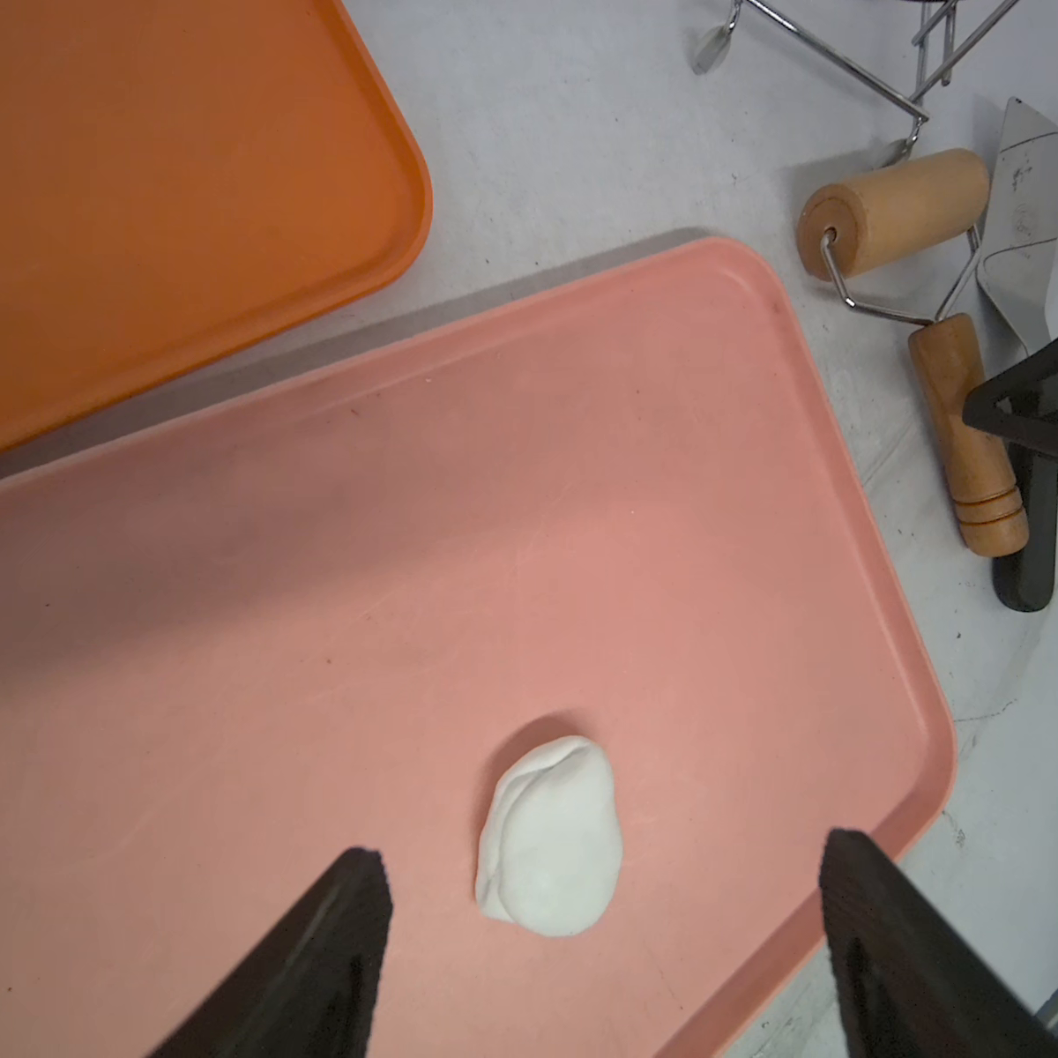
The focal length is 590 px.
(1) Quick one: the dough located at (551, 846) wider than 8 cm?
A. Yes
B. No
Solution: B. No
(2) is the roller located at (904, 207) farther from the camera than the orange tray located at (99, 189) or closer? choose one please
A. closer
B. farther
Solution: B. farther
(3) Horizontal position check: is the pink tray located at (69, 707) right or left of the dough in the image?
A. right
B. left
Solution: B. left
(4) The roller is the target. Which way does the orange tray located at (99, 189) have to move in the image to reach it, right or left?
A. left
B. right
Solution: B. right
